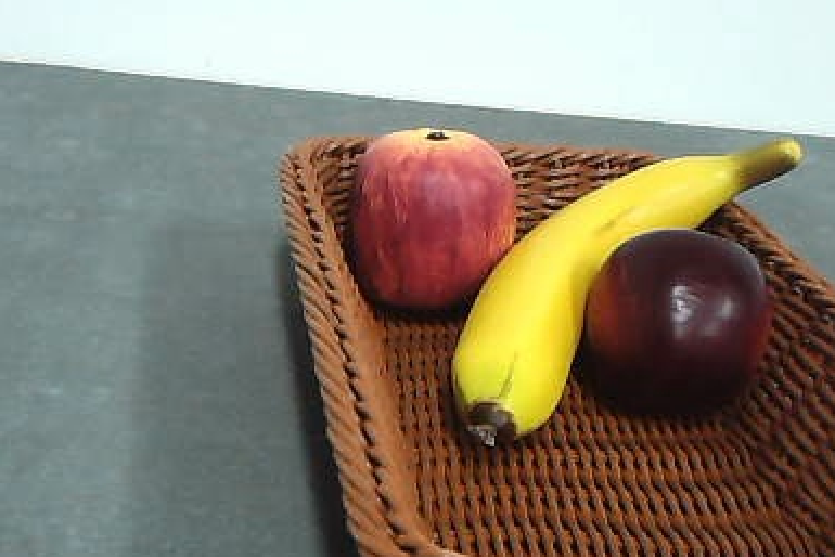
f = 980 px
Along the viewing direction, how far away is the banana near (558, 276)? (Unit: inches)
Approximately 14.5 inches.

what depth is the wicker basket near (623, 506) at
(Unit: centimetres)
Roughly 32.6 centimetres.

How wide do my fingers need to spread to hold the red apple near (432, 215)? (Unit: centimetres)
Looks like 6.6 centimetres.

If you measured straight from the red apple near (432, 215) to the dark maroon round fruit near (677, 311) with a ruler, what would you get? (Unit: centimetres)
roughly 9.9 centimetres

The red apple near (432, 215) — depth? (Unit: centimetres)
Maybe 37.9 centimetres.

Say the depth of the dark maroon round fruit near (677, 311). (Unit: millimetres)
Maybe 338 millimetres.

